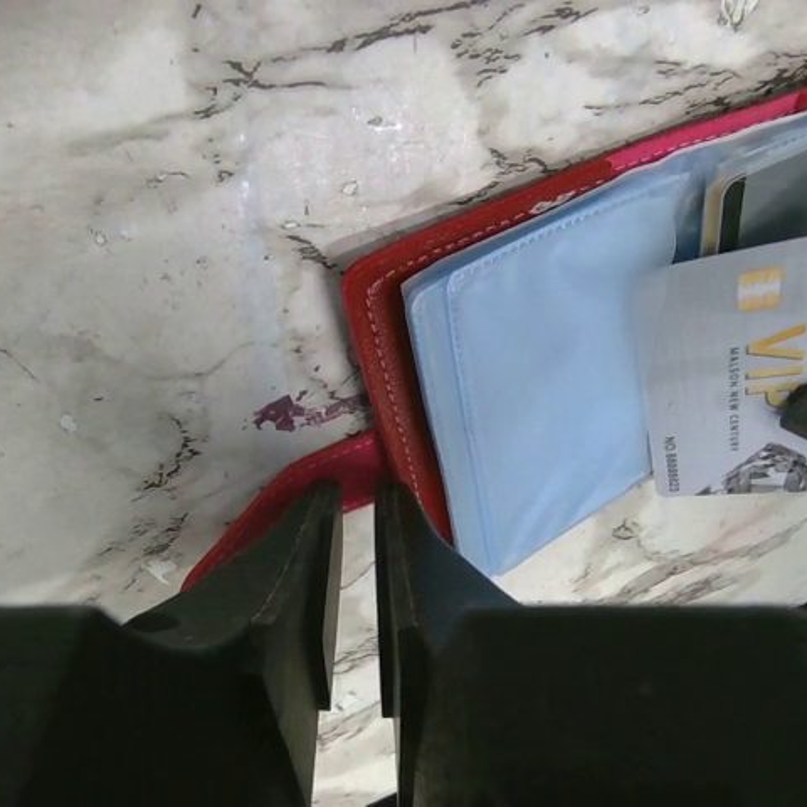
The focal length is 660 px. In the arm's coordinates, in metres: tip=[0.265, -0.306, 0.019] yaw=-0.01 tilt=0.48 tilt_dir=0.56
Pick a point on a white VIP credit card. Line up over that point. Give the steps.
White VIP credit card: at (747, 327)
Where the gripper would land: (354, 487)
Offset right in the picture ~ 0.091 m
Offset up in the picture ~ 0.031 m
Picture right, in the arm's axes = (cos(yaw), sin(yaw)) = (cos(-0.01), sin(-0.01)) = (1.000, -0.010)
Picture up, in the arm's axes = (-sin(yaw), cos(yaw)) = (0.010, 1.000)
Move = offset right * picture right + offset up * picture up = 0.091 * (1.000, -0.010) + 0.031 * (0.010, 1.000) = (0.091, 0.030) m
New position = tip + move = (0.265, -0.306) + (0.091, 0.030) = (0.356, -0.276) m
Length of the move = sqrt(0.091**2 + 0.030**2) = 0.096 m
Lined up before the move (within 0.02 m)? 0.096 >= 0.02, so no
